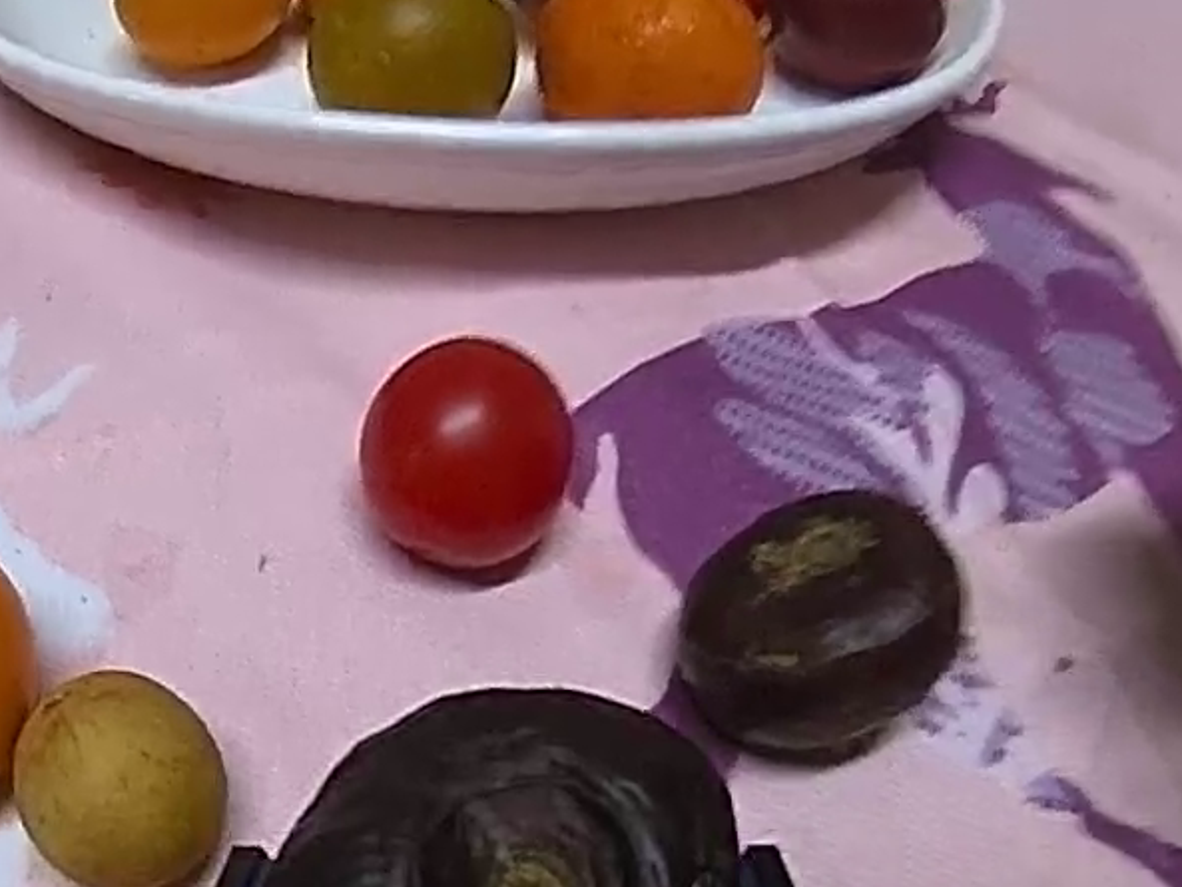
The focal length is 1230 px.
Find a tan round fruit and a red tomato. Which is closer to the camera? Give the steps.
Tan round fruit: pixel (122, 784), depth ≈ 12.7 cm
Red tomato: pixel (467, 433), depth ≈ 16.0 cm
Compare the depths: 12.7 < 16.0
Answer: tan round fruit
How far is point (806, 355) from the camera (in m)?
0.210
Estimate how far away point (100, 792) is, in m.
0.127
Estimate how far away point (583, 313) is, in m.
0.206
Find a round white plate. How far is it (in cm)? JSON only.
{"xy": [256, 128], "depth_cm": 17.9}
